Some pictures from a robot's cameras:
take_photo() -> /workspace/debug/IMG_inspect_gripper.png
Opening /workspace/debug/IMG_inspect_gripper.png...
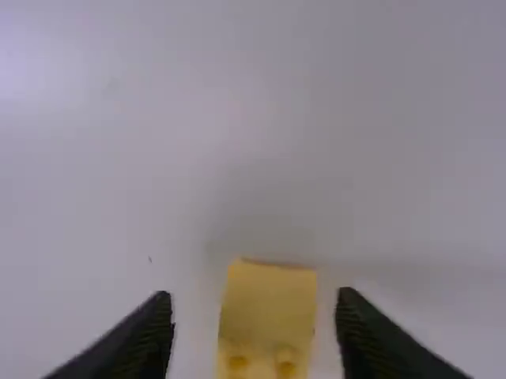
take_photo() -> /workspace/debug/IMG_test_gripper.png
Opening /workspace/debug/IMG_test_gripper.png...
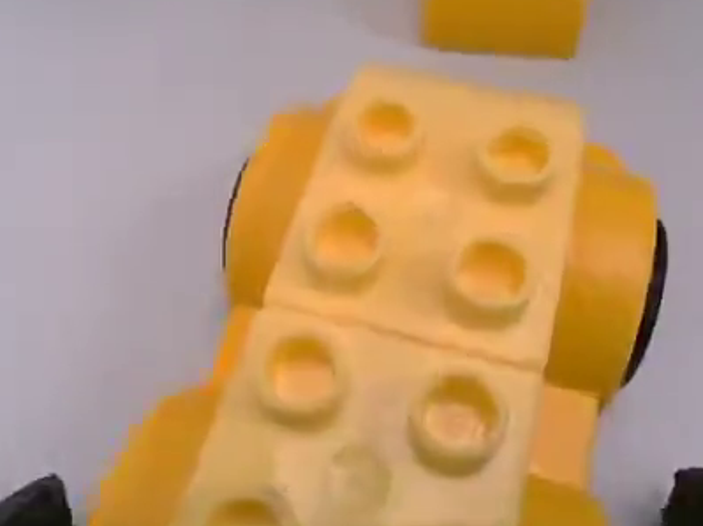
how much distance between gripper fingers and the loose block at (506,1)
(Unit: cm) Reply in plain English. Straight-line range from the fingertips to the loose block at (506,1): 10 centimeters.
